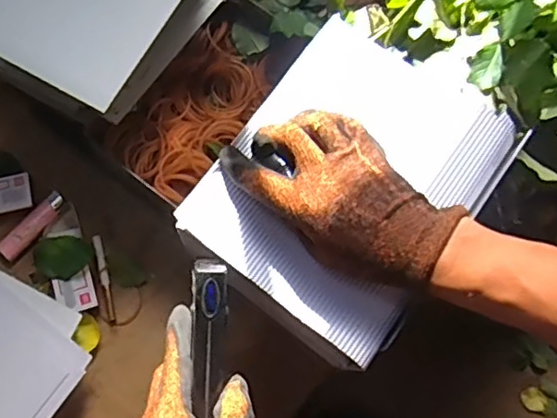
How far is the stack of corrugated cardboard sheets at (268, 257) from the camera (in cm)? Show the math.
Opposite edges: (456, 59), (258, 305)
Physical span: about 23.9 cm
Span in pixels = sqrt((456 - 258)^2 + (305 - 59)^2) = 316 px
Focal length: about 580 px
Depth = focal length * physical span / span in pixels = 580 * 23.9 / 316 = 43.9 cm
